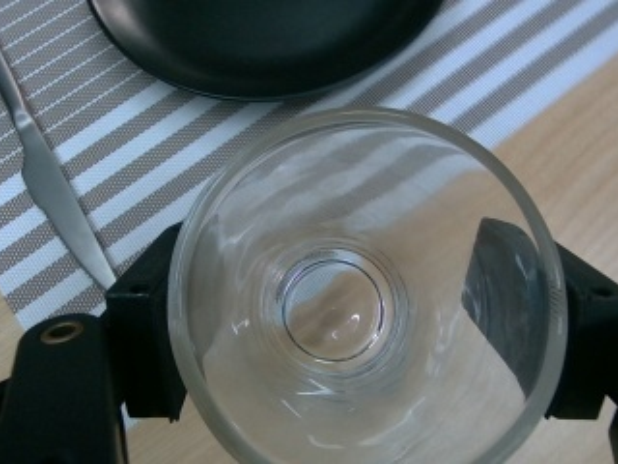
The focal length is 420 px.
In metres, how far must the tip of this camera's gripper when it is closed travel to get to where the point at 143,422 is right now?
0.16

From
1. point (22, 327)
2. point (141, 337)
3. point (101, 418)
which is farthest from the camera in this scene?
point (22, 327)

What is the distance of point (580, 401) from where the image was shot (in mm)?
76

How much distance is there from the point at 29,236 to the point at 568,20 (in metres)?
0.33

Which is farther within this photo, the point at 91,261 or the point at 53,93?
the point at 53,93

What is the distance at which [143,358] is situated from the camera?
74 mm

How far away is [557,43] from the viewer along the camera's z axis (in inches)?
9.57

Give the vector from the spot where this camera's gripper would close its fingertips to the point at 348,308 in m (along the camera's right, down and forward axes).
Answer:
(0.008, 0.029, 0.081)

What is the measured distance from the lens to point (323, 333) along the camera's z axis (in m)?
0.19

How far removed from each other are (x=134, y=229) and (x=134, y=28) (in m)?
0.11

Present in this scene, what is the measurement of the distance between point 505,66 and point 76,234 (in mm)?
256

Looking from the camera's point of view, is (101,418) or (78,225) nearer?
(101,418)

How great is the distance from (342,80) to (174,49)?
9.7 cm

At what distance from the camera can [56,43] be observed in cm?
24.9

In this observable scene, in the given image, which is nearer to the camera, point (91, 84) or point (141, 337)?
point (141, 337)

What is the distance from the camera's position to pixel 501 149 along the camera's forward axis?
0.755ft

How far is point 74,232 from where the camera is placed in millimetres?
220

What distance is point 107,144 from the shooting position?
0.768ft

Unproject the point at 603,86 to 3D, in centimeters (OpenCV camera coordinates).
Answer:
(16.8, -8.3, 23.7)

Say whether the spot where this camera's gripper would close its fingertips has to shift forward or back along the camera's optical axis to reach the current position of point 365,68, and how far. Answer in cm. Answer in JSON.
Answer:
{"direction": "forward", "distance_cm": 10.3}

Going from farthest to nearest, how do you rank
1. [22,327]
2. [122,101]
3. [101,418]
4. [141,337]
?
[122,101] > [22,327] > [141,337] > [101,418]

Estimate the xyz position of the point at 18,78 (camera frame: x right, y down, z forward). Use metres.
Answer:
(-0.172, -0.091, 0.244)

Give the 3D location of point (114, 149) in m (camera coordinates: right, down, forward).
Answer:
(-0.109, -0.046, 0.233)

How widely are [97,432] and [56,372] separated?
14 mm

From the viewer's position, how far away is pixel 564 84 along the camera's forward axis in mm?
238

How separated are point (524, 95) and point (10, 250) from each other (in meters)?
0.30

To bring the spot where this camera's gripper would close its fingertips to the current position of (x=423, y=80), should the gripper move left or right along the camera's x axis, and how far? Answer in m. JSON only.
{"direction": "right", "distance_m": 0.056}
